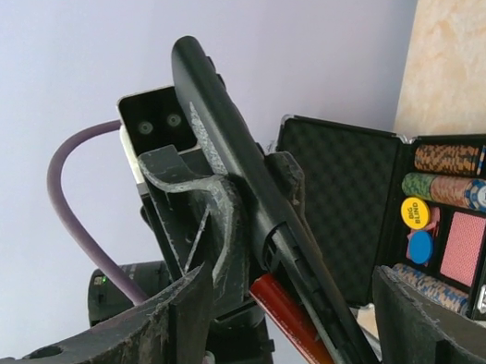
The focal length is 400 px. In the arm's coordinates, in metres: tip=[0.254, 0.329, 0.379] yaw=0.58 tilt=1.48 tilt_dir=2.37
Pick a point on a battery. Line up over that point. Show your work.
Battery: at (295, 331)
Going straight down, the gripper lands at: (292, 273)
Gap right in the image: about 0.011 m
Gap up in the image: about -0.023 m
Image right, in the arm's axes = (cos(yaw), sin(yaw)) = (cos(0.58), sin(0.58)) = (0.836, 0.548)
Image up, in the arm's axes = (-sin(yaw), cos(yaw)) = (-0.548, 0.836)
Move = gap right * image right + gap up * image up = 0.011 * (0.836, 0.548) + (-0.023) * (-0.548, 0.836) = (0.022, -0.013) m
New position = tip + move = (0.254, 0.329) + (0.022, -0.013) = (0.276, 0.316) m
Length of the move = sqrt(0.022^2 + (-0.013)^2) = 0.026 m
Lined up before the move (within 0.02 m)? 0.026 >= 0.02, so no
